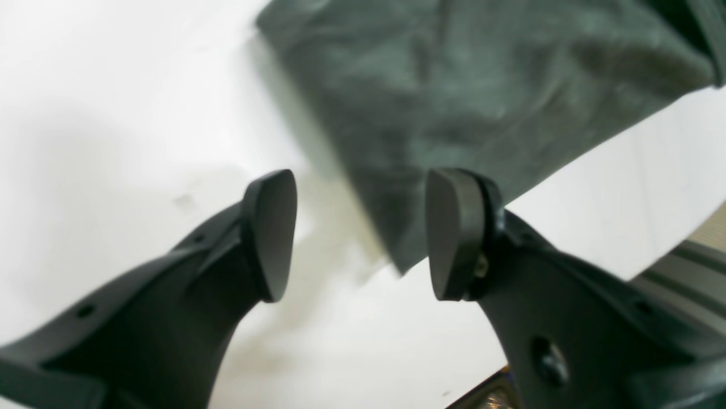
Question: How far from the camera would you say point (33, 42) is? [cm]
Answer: 15.5 cm

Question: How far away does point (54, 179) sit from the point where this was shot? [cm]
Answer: 16.9 cm

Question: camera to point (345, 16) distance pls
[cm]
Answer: 14.6 cm

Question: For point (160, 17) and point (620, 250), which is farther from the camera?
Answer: Point (620, 250)

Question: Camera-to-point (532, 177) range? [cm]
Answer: 17.0 cm

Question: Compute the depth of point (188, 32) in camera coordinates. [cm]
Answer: 15.1 cm

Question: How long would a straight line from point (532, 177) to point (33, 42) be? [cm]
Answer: 27.4 cm

